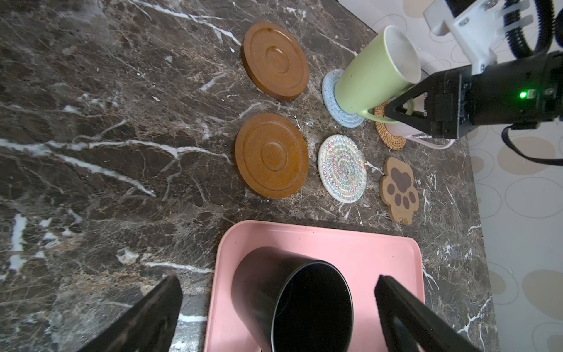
Input: Kindly provide the distance between the spot at column 303, row 96 and the spot at column 122, row 323. I need it in m. Just the number.
Output: 0.314
Input: The spot at column 114, row 82 and the spot at column 146, row 214: distance, in m? Just the number.
Output: 0.128
Input: Report the depth value at the spot at column 366, row 157. I need it in m. Just the number.
Output: 0.367
Input: I'd like the distance from the camera to the spot at column 401, row 84. I need it in m. Just the number.
Output: 0.260
Input: Please tell me the depth of the spot at column 367, row 87 as seen from the camera. I need it in m. Just the number.
Output: 0.285
Input: what is distance of the spot at column 114, row 82 to the camera
I need it in m. Just the number.
Output: 0.198
Input: Give me the depth of the spot at column 122, row 323. I need it in m. Just the number.
Output: 0.065
Input: For this image, determine the depth of the spot at column 146, row 214. I need it in m. Just the number.
Output: 0.192
